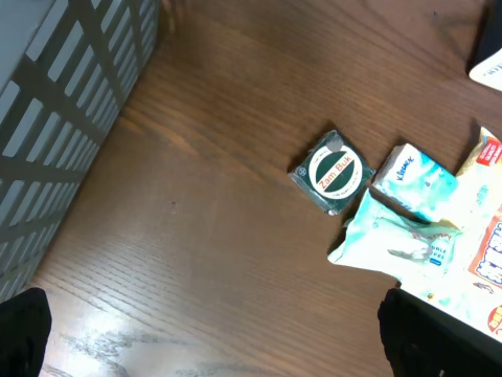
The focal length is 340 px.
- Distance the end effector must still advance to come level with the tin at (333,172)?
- 24.4cm.
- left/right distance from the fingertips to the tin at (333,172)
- 12.2cm right.
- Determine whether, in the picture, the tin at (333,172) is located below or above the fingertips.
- Above.
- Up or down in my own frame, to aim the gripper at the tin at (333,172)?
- Down.
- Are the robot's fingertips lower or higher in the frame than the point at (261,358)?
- Higher.
